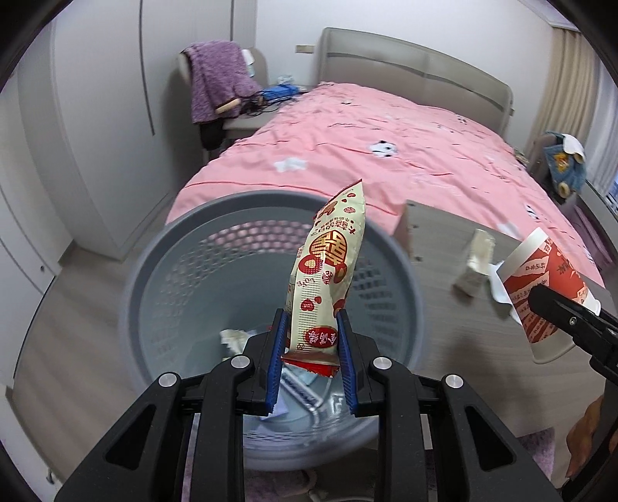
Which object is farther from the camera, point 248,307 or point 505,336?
point 248,307

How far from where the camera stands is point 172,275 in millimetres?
221

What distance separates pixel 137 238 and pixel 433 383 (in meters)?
1.413

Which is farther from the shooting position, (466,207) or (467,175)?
(467,175)

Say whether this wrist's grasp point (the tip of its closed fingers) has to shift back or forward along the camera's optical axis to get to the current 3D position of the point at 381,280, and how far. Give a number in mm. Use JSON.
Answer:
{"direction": "forward", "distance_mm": 105}

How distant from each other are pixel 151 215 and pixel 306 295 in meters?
1.405

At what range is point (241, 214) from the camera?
0.860 ft

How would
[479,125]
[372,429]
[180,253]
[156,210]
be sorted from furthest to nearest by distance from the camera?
[479,125]
[156,210]
[180,253]
[372,429]

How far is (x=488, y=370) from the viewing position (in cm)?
16.3

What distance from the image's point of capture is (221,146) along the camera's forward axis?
43.24 inches

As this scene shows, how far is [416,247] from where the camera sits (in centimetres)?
25.8

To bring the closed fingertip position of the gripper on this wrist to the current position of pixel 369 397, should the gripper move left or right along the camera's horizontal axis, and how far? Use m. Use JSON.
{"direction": "right", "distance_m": 0.019}

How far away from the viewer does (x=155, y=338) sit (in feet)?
0.576

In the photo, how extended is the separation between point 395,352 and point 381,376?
5.06 inches

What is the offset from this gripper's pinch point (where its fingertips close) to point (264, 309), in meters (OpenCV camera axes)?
(-0.074, 0.040, 0.248)

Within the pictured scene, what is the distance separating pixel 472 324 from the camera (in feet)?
0.642

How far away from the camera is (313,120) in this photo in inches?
30.98

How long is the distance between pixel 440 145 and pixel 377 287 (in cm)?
84.7

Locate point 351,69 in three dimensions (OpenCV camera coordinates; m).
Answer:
(0.352, -1.662, 1.513)

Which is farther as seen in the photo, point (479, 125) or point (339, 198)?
point (479, 125)

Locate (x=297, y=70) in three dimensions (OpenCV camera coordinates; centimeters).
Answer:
(-12.2, -186.0, 173.6)

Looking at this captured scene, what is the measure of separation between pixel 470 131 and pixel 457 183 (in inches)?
51.48

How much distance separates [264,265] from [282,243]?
0.138 feet

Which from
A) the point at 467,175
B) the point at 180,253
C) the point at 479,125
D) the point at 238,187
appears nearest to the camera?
the point at 180,253

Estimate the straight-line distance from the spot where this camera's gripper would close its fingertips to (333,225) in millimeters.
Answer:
57

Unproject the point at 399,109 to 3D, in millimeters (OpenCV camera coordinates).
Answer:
(550, -947, 1166)

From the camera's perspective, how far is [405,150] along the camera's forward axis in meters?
0.633
